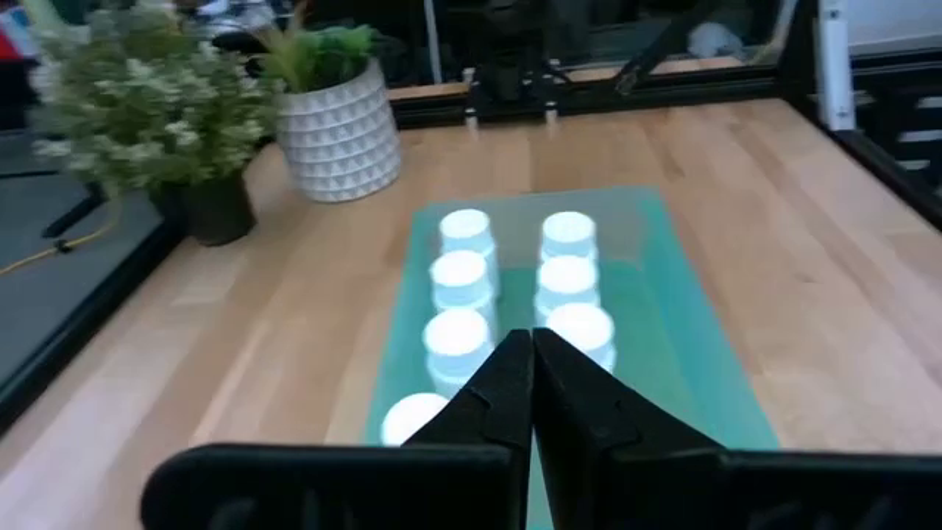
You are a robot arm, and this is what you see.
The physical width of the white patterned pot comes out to 123 millimetres.
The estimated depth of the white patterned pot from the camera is 498 millimetres.
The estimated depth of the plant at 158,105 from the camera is 376 millimetres.
